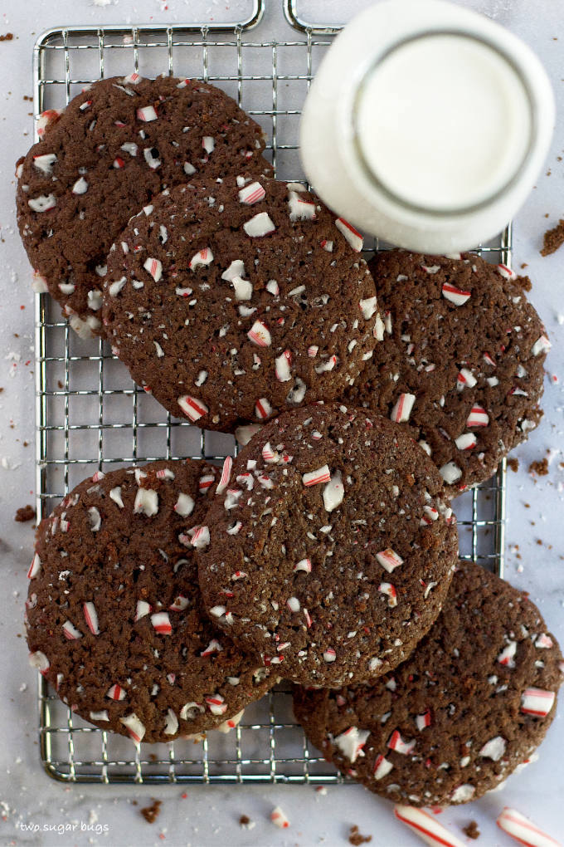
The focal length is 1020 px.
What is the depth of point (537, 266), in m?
0.334
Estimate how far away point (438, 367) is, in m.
0.306
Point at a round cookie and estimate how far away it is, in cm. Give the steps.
Position in the image: (135, 607)
Edge pixels: (102, 475), (166, 739)
Size in the image = sqrt((166 - 102)^2 + (739 - 475)^2) = 272 px
Actual size: about 8.0 cm
Depth = focal length * actual size / size in the image = 1020 * 8.0 / 272 = 30.0 cm
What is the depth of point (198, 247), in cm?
29.1
